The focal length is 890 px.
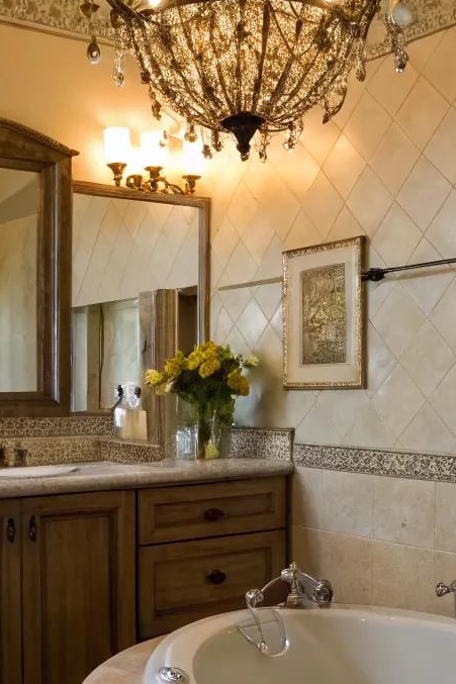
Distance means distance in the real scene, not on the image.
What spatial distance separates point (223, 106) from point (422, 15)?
1.62m

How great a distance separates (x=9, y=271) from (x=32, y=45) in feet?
2.77

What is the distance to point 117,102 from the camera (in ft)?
11.6

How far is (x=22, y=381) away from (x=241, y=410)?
875 millimetres

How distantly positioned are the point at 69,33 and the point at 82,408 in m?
1.42

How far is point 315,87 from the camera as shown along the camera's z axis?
1710 mm

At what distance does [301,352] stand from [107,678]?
1.56m

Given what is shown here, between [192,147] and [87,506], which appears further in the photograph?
[192,147]

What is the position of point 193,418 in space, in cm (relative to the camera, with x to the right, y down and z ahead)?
(-13, 30, 348)

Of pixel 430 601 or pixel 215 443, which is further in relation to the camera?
pixel 215 443

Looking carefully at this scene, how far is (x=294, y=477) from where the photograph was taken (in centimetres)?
336

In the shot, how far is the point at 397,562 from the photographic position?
2.95m

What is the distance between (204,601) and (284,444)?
668 millimetres

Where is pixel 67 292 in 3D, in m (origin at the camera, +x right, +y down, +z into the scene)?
(-0.61, -0.19, 3.39)

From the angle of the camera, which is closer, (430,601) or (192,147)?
(430,601)

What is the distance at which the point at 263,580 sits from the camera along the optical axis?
3254mm

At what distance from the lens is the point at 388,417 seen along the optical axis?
301 cm

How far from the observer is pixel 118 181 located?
3558mm

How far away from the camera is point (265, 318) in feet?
11.6

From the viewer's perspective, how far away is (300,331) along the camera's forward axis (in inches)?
132

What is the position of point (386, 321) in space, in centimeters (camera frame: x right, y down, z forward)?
(54, -7, 304)
